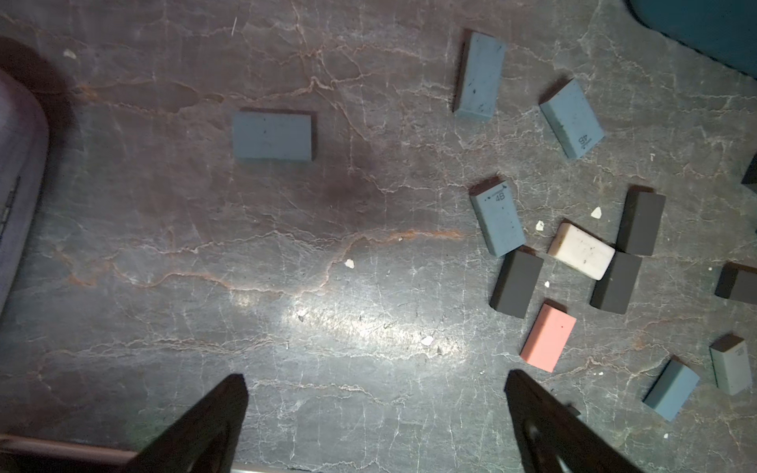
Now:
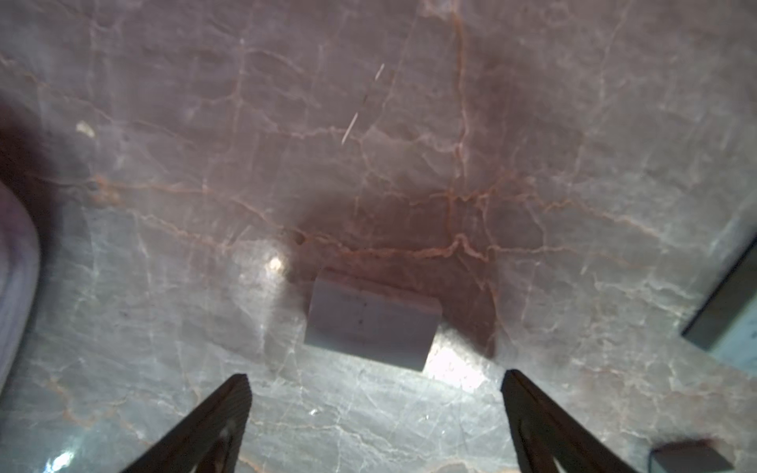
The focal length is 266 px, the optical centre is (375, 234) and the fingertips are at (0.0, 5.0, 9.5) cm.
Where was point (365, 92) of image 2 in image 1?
[238, 4]
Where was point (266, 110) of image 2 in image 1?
[183, 24]
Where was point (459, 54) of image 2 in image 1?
out of view
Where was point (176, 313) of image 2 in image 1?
[147, 170]
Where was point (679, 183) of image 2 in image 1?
[415, 25]
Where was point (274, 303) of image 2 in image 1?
[212, 146]
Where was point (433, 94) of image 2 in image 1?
[275, 0]
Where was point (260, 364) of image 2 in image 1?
[212, 194]
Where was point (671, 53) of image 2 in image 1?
out of view
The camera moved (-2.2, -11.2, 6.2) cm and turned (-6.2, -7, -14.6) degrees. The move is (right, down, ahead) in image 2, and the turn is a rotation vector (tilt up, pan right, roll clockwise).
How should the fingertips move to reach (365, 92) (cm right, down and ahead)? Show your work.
Match in image 1: (238, 4)
Lens distortion: small, but non-square pixels can throw off triangulation
Estimated depth ≈ 8.3 cm
Right of the camera ≈ -0.3 cm
Down from the camera ≈ -4.2 cm
Offset = (right, down, depth) − fingertips = (-0.3, -4.2, 8.3) − (0.0, 5.0, 9.5) = (-0.3, -9.2, -1.2) cm
Between the fingers? no
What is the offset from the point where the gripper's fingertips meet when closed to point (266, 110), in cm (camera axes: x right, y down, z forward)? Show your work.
Match in image 1: (183, 24)
Lens distortion: small, but non-square pixels can throw off triangulation
Estimated depth ≈ 8.5 cm
Right of the camera ≈ -3.5 cm
Down from the camera ≈ -3.7 cm
Offset = (right, down, depth) − fingertips = (-3.5, -3.7, 8.5) − (0.0, 5.0, 9.5) = (-3.5, -8.7, -1.0) cm
Between the fingers? no
